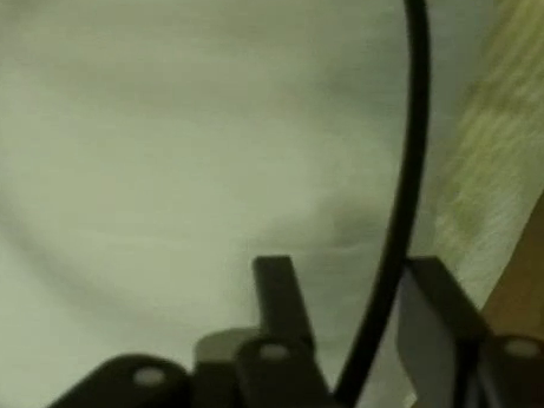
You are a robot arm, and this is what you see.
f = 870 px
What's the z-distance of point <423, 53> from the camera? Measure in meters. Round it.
Somewhere near 0.22 m.

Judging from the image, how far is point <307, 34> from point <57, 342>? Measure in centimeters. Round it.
It's about 12 cm.

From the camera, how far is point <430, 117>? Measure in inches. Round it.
9 in, roughly.

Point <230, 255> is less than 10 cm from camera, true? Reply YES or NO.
NO

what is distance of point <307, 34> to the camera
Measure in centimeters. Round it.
22 cm from the camera.

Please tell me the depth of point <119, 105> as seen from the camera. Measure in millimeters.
Approximately 228 mm.

